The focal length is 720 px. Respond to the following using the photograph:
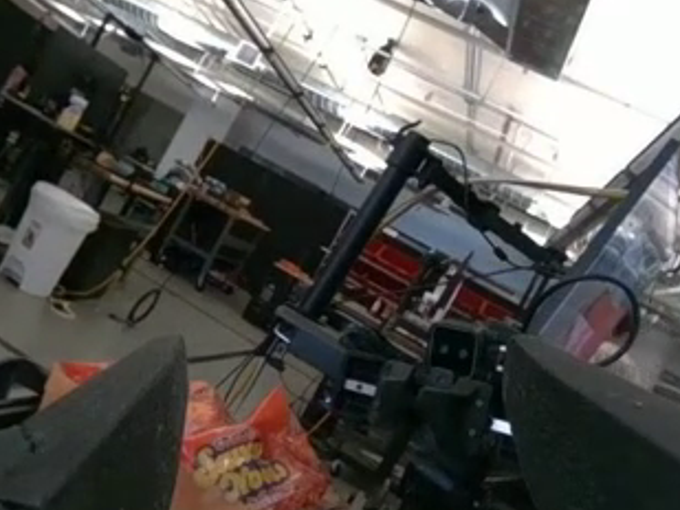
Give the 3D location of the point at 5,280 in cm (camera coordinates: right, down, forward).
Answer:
(-181.4, 13.8, 372.3)

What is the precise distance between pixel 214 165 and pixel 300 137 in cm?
67.1

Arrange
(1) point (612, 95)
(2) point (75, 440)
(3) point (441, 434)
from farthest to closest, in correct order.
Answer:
(1) point (612, 95)
(3) point (441, 434)
(2) point (75, 440)

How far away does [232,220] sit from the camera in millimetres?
5144

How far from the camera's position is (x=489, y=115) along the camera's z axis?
5310 mm

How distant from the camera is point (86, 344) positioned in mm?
3505

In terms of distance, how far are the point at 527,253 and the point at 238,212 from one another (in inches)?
154.21

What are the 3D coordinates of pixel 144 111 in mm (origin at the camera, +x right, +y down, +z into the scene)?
(-1470, -1077, 5212)

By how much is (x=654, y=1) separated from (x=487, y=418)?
359.0cm

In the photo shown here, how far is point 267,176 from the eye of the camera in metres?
5.232

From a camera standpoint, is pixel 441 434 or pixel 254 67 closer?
pixel 441 434

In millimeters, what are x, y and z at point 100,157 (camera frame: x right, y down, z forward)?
(-1543, -628, 4455)

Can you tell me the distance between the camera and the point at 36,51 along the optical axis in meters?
4.651

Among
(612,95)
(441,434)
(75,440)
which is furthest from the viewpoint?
(612,95)

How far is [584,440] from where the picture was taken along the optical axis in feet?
0.280

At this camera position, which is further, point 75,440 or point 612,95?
point 612,95

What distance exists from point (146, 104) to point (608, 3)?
318.4 cm

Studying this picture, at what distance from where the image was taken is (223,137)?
521.7cm

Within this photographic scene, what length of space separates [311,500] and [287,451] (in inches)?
1.67

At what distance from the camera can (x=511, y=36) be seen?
4040 millimetres

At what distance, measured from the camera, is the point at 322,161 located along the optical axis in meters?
5.248

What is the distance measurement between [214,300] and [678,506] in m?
5.438

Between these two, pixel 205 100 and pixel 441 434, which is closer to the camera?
pixel 441 434
